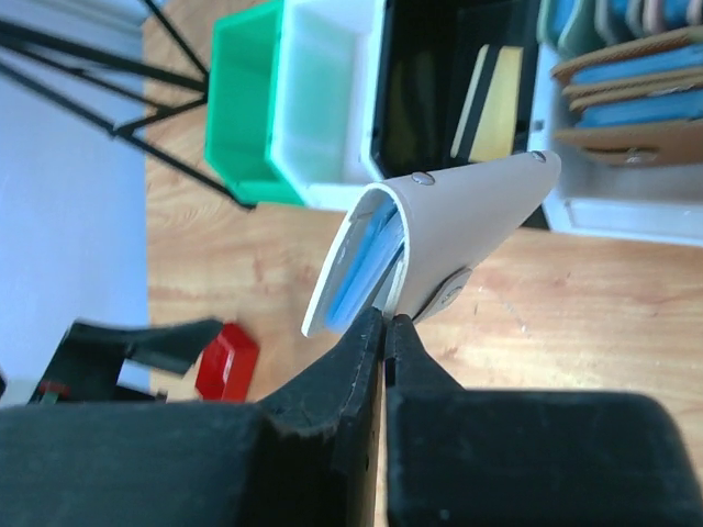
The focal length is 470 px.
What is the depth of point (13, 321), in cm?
67.5
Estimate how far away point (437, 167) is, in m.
0.383
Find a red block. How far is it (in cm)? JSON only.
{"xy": [230, 356], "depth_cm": 54.7}
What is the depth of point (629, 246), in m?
0.300
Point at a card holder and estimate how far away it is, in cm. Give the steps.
Pixel: (682, 41)
Endpoints: (650, 37), (656, 81)
Span in the image = sqrt((656 - 650)^2 + (81 - 37)^2) = 44 px
True span: about 1.8 cm
Depth = focal length * true span / span in the image = 470 * 1.8 / 44 = 19.2 cm
